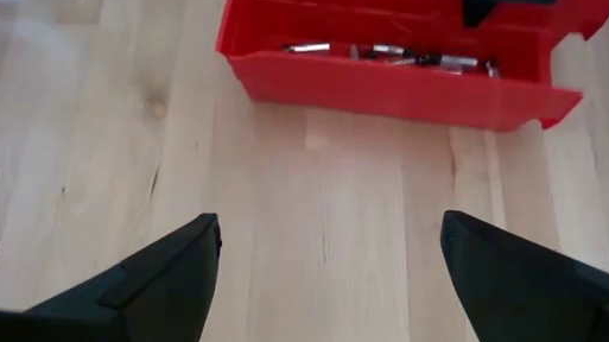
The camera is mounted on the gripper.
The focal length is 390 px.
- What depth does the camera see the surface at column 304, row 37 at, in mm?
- Roughly 417 millimetres.
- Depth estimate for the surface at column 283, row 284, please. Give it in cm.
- Roughly 34.4 centimetres.
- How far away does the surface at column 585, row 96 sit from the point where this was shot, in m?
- Roughly 0.402 metres.
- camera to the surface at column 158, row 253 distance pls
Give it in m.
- Roughly 0.078 metres.
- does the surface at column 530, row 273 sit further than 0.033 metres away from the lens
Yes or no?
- Yes.
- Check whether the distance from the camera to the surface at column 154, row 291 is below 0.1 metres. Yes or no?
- Yes.
